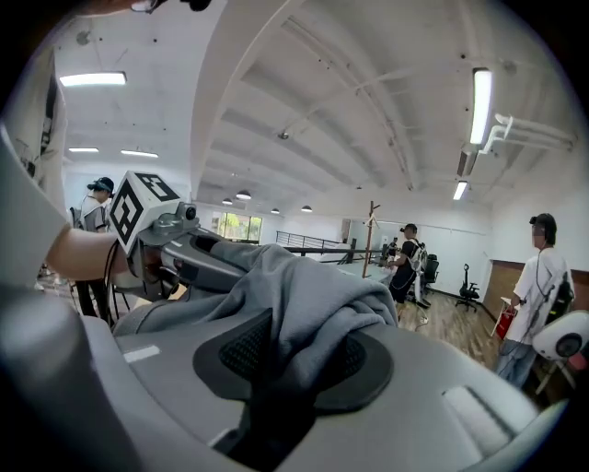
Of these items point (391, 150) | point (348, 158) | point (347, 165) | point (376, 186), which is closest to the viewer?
point (391, 150)

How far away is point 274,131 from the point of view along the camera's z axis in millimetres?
3037

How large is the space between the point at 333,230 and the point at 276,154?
4.439 metres

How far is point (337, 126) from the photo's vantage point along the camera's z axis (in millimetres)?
2556

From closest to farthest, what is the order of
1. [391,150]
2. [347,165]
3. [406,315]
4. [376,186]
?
[406,315] < [391,150] < [347,165] < [376,186]

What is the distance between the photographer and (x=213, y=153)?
3911mm

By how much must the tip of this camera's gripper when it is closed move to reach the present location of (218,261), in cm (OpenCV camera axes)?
(-7.4, -2.9, 3.1)

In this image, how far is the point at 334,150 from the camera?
11.903 ft

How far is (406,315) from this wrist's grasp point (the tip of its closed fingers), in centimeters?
330.4

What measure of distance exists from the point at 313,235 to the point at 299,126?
518.0cm

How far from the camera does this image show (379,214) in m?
5.466

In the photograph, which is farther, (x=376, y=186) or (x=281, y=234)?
(x=281, y=234)

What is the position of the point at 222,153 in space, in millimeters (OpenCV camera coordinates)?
(-2428, -2893, 3958)

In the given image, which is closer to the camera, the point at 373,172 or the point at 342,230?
the point at 373,172

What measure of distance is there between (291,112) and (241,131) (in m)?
1.460

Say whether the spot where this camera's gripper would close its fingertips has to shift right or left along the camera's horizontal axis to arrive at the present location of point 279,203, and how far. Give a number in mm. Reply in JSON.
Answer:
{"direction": "left", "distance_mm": 799}

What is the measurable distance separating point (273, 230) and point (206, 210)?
12.510ft

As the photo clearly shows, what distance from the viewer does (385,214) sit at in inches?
206.98

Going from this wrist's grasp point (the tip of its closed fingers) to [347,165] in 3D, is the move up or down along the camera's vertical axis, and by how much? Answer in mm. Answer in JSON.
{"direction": "up", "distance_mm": 2635}

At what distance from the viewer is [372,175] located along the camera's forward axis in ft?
14.313

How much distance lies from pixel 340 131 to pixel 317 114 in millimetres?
748

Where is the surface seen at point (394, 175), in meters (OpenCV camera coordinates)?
(3.523, -2.241, 4.034)

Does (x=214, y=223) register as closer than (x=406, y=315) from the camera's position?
No

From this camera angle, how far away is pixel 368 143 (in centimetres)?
285.6

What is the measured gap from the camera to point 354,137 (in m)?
2.802

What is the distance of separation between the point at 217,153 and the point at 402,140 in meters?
5.276

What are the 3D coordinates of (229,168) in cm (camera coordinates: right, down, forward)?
(-266.4, -292.7, 507.8)
